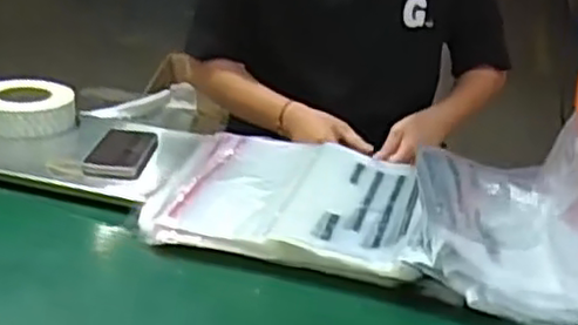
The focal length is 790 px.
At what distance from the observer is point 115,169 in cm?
100.7

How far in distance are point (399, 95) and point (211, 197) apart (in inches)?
16.75

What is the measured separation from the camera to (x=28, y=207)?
3.104 ft

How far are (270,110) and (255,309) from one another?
0.476 m

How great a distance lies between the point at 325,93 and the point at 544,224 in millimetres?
445

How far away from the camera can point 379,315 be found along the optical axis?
785 millimetres

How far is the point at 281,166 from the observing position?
1009mm

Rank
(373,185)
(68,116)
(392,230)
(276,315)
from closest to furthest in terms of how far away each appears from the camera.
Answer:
(276,315)
(392,230)
(373,185)
(68,116)

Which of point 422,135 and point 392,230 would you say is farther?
point 422,135

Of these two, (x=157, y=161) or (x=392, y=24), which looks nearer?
(x=157, y=161)

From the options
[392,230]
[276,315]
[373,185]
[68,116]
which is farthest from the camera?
[68,116]

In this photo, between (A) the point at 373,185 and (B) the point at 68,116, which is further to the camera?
(B) the point at 68,116

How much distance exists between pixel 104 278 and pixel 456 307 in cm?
37.1

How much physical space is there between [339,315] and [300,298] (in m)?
0.048

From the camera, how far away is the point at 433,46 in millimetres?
1219

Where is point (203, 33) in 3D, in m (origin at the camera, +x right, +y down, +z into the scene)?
(-0.130, -0.195, 1.207)

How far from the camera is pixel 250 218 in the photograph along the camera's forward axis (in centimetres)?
88.2

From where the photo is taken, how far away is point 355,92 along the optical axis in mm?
1217

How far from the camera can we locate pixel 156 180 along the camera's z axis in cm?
100.1

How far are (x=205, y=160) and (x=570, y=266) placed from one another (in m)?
0.471

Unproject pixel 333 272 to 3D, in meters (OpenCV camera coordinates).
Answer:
(0.048, 0.119, 0.840)

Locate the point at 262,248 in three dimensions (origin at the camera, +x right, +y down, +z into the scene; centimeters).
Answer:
(-2.9, 9.3, 85.2)

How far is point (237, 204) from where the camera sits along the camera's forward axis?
913 mm
